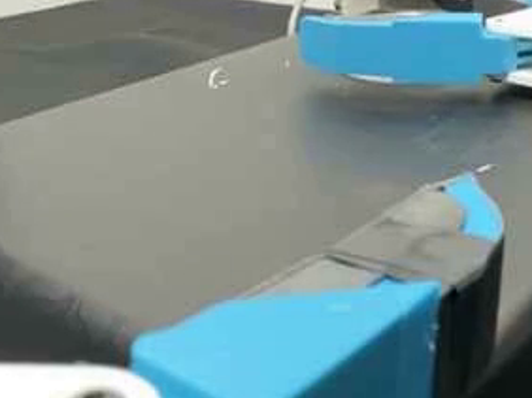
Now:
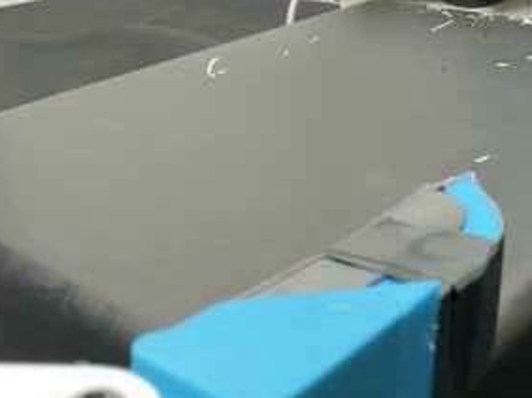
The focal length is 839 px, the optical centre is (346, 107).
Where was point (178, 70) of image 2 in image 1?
[180, 80]
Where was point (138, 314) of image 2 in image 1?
[140, 319]
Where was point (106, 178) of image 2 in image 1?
[109, 188]
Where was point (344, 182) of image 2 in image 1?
[346, 191]
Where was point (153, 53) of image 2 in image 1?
[155, 63]
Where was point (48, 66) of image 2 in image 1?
[49, 77]
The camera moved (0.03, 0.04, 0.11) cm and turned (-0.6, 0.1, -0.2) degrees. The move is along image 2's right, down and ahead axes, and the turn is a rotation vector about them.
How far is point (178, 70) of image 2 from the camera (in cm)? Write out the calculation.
Same point in image 1: (180, 80)
Lens distortion: small
With the camera's turn undone = (180, 80) rotated by (0.6, -0.1, 0.2) degrees = (179, 71)
Shift in x = 179 - 178 = 1 px, too small to triangulate
Depth by eye ≈ 39.4 cm
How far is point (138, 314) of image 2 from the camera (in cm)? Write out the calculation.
Same point in image 1: (140, 319)
Lens distortion: small
With the camera's turn undone = (140, 319) rotated by (0.6, -0.1, 0.2) degrees = (138, 309)
Shift in y = 309 - 314 = -5 px, too small to triangulate
Depth by eye ≈ 20.1 cm
